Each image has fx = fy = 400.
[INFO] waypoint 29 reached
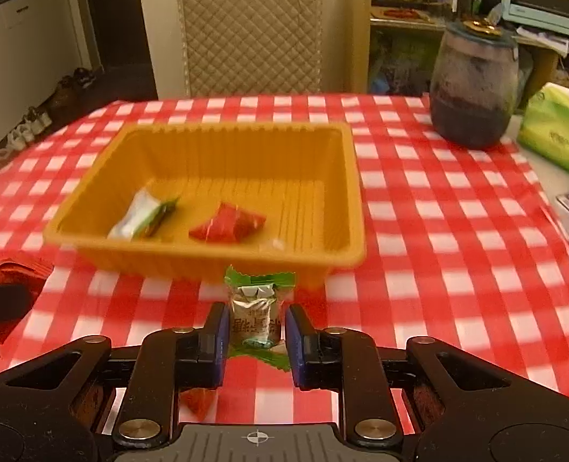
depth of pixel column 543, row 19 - 0.895 m
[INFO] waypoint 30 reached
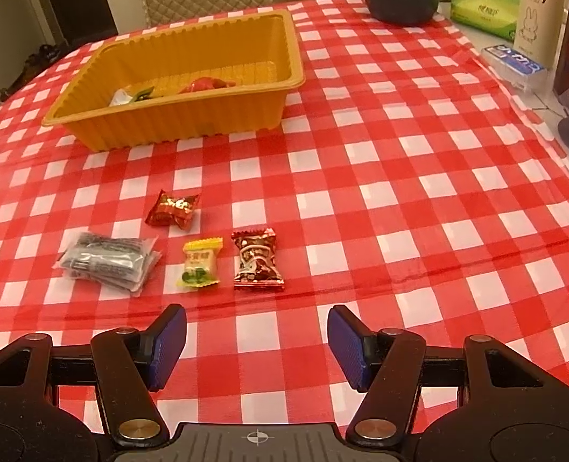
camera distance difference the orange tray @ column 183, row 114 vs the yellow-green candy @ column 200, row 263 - 0.080 m
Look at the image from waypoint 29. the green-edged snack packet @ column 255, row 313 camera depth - 0.140 m
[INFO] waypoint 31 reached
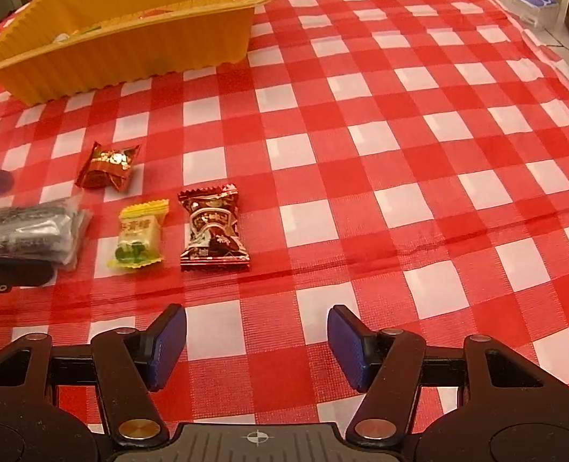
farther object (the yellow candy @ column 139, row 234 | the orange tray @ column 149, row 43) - the orange tray
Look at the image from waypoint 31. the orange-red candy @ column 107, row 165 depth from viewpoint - 0.235 m
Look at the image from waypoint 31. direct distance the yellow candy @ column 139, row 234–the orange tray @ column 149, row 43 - 0.159 m
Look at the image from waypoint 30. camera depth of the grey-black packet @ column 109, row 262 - 0.287 m
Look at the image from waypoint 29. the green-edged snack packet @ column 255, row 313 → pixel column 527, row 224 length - 0.385 m
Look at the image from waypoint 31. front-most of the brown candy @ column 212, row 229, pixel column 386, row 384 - pixel column 386, row 384
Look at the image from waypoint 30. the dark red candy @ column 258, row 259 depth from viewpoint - 0.285 m
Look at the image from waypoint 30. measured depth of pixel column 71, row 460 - 0.046 m
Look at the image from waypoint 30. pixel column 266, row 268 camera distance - 0.284 m
